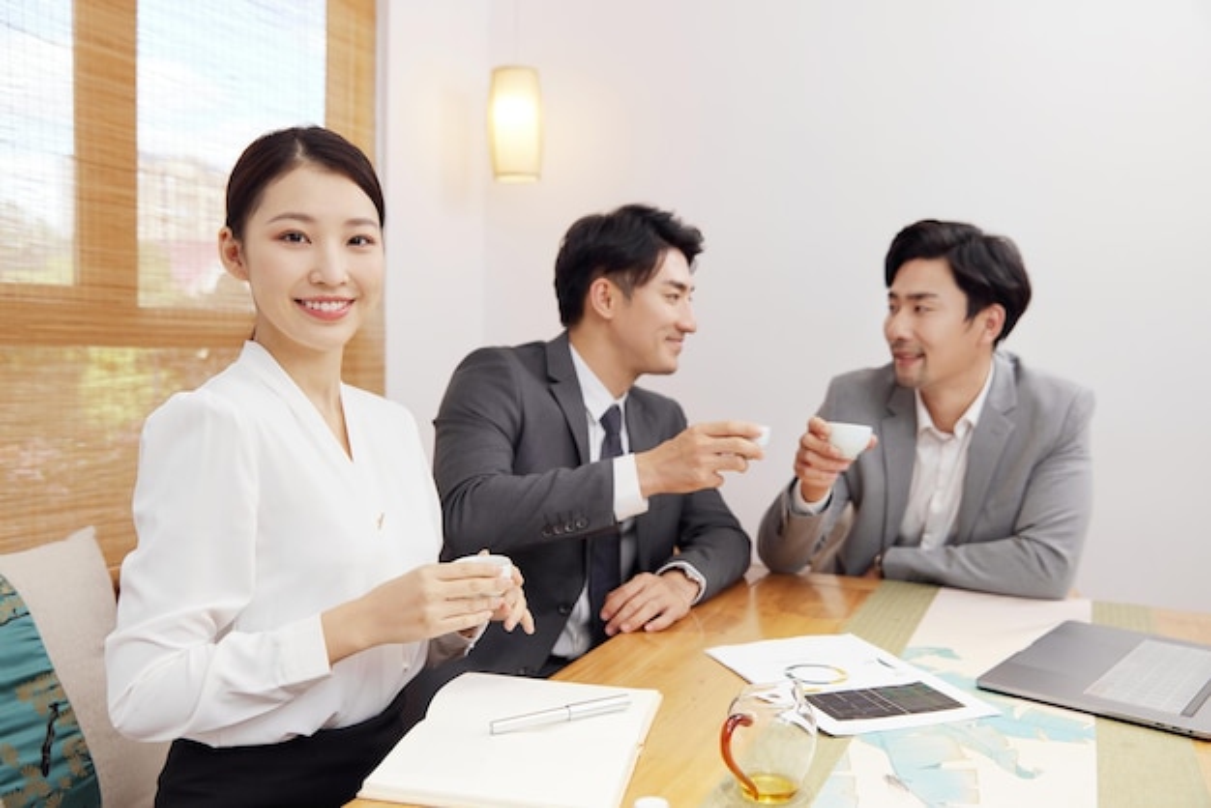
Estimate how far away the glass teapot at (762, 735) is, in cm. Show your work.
Edge pixels: (768, 684), (768, 804)
True size parallel to the image plane ≈ 12.0 cm
Apparent size = 804 - 684 = 120 px
Focal length ≈ 1020 px
Distance = focal length · true size / apparent size = 1020 · 12.0 / 120 = 102.0 cm
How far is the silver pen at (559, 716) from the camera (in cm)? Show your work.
Edge pixels: (488, 730), (631, 700)
True size parallel to the image plane ≈ 16.5 cm
Apparent size = √((631 - 488)² + (730 - 700)²) = 146 px
Distance = focal length · true size / apparent size = 1020 · 16.5 / 146 = 115.3 cm
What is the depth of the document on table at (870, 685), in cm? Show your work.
Edge pixels: (706, 652), (998, 713)
True size parallel to the image plane ≈ 39.8 cm
Apparent size = √((998 - 706)² + (713 - 652)²) = 298 px
Distance = focal length · true size / apparent size = 1020 · 39.8 / 298 = 136.2 cm
